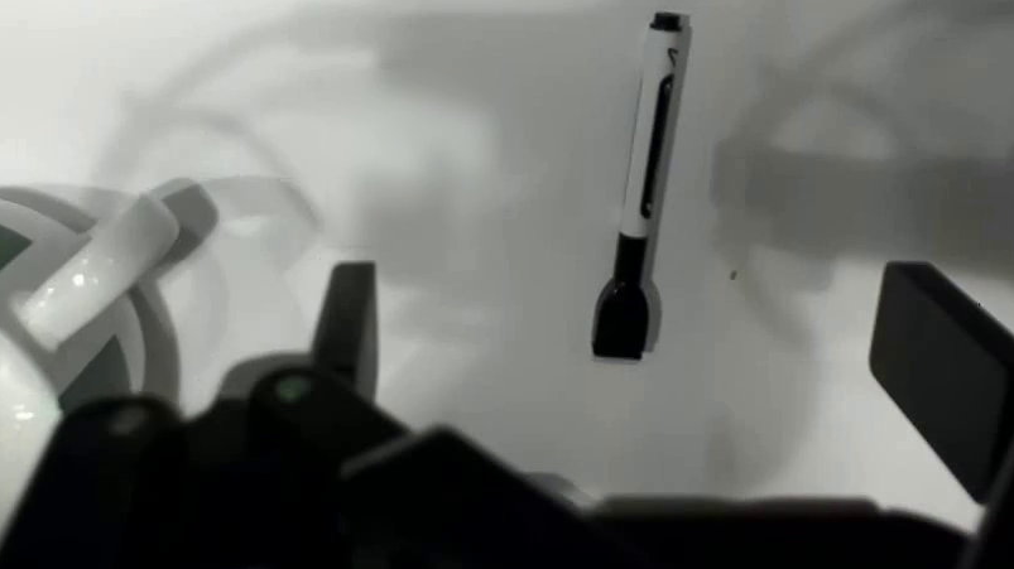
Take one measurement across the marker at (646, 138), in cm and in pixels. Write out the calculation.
Physical size ≈ 12.2 cm
Edge pixels: (618, 358), (663, 12)
Size in the image = √((663 - 618)² + (358 - 12)²) = 349 px
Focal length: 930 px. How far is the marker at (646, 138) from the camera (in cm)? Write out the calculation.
Distance = focal length × physical size / size in the image = 930 × 12.2 / 349 = 32.5 cm
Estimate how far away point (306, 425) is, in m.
0.108
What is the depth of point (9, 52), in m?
0.315
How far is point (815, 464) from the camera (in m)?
0.355
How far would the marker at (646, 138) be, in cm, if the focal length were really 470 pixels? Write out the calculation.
Distance = focal length × physical size / size in the image = 470 × 12.2 / 349 = 16.4 cm
